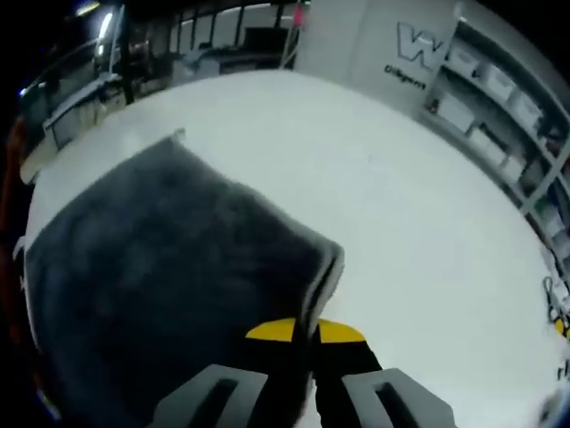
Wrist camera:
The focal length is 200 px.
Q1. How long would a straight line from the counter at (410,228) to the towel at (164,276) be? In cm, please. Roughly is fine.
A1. 28

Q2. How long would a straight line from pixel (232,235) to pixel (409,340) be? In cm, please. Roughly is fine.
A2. 19

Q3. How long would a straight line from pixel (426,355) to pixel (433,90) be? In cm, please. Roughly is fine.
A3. 244

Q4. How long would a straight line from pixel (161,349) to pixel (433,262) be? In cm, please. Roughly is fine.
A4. 30

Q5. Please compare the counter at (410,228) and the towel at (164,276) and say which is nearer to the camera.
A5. towel

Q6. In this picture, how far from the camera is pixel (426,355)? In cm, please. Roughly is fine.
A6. 12

